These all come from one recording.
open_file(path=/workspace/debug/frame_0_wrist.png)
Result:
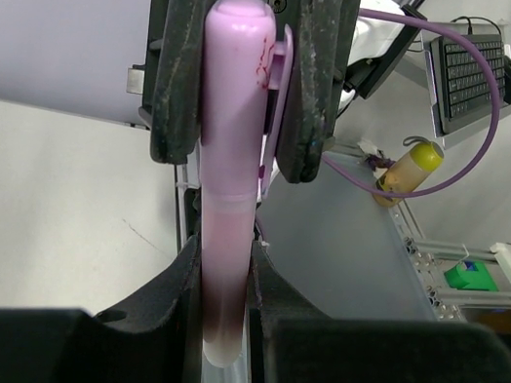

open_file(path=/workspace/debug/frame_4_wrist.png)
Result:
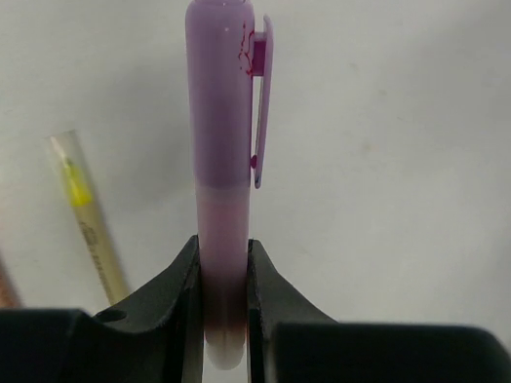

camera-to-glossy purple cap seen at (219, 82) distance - 78 mm
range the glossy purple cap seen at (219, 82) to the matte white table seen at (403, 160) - 293 mm
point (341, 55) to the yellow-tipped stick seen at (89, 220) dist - 214 mm
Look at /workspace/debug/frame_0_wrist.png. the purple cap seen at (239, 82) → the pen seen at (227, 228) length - 40 mm
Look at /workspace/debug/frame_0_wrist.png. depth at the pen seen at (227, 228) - 103 mm
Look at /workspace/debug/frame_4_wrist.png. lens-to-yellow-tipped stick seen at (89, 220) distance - 211 mm
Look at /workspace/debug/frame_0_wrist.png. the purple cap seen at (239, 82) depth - 81 mm
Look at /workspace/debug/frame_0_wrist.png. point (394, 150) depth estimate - 1094 mm
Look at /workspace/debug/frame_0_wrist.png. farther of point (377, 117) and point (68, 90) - Point (377, 117)
